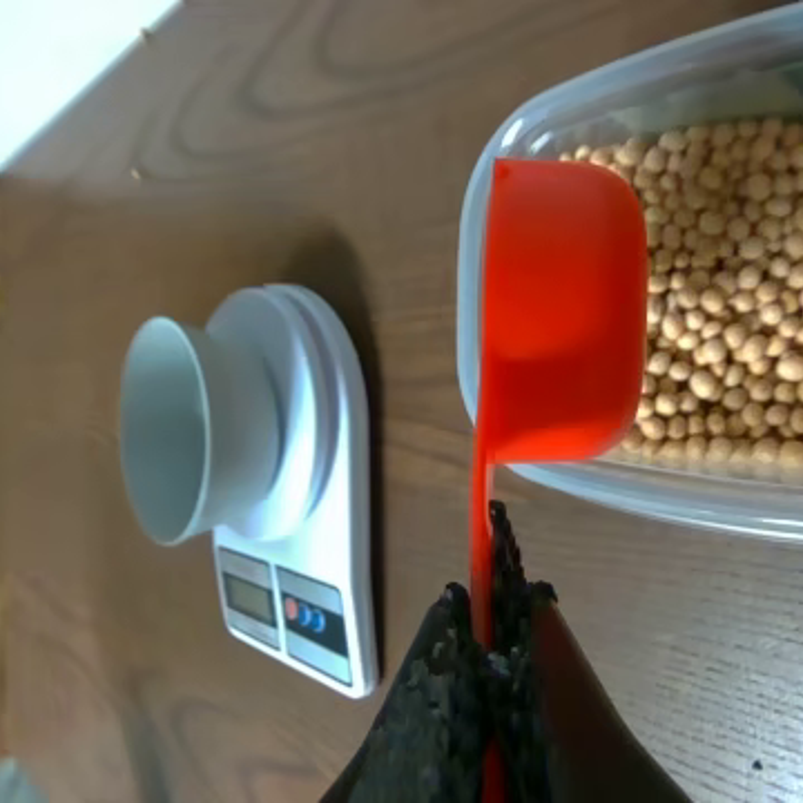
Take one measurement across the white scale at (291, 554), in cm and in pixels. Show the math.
Physical size ~ 21.9 cm
Opposite edges: (283, 285), (298, 669)
Apparent size = sqrt((298 - 283)**2 + (669 - 285)**2) = 384 px
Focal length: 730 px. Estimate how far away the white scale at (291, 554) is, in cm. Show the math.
Depth = focal length * physical size / apparent size = 730 * 21.9 / 384 = 41.6 cm
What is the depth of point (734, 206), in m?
0.198
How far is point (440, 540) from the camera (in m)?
0.351
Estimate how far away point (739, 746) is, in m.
0.245
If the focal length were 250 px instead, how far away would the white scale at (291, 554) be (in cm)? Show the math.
Depth = focal length * physical size / apparent size = 250 * 21.9 / 384 = 14.3 cm
